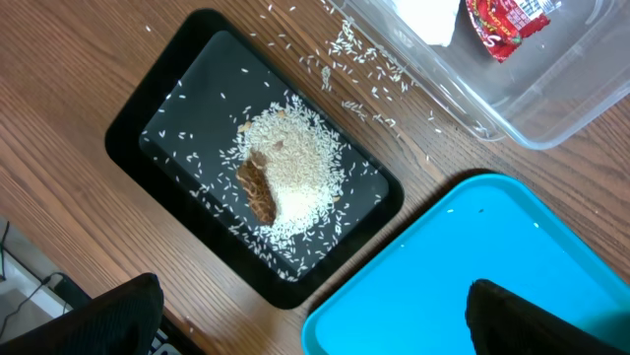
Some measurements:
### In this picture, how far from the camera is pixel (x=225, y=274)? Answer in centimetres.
The camera is 37.9 cm from pixel (x=225, y=274).

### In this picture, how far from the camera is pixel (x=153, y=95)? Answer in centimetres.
I'd say 33.0 cm.

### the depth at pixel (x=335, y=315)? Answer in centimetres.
I'd say 36.9 cm.

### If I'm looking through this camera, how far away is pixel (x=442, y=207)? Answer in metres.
That's 0.329 m.

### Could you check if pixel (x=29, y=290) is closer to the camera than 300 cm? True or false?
true

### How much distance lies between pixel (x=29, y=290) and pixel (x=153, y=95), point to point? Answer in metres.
Estimated: 1.589 m.

